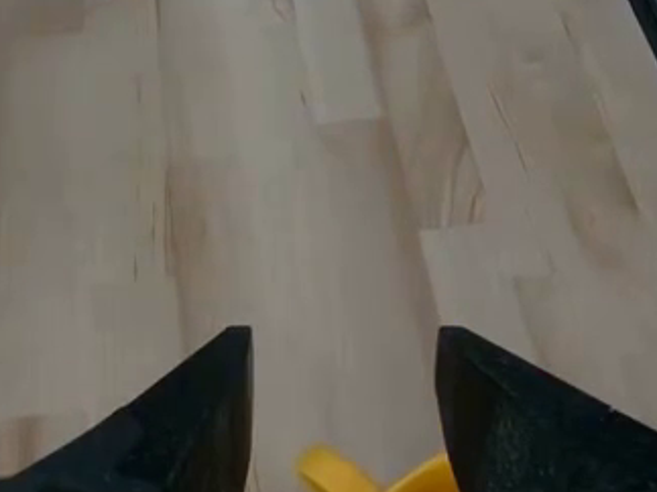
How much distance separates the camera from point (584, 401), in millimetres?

79 millimetres

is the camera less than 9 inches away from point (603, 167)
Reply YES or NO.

NO

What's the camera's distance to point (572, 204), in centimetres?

40.3 centimetres

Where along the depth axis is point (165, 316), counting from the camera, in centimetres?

34.4 centimetres

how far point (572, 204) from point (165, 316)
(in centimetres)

24.7 centimetres

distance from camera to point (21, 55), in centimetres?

40.4 centimetres

